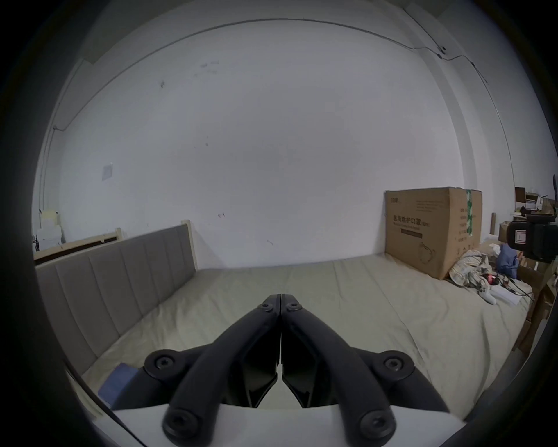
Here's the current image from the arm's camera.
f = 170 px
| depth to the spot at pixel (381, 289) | 64.8 cm. |
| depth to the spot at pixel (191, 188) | 109.5 cm. |
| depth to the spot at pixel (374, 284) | 70.9 cm. |
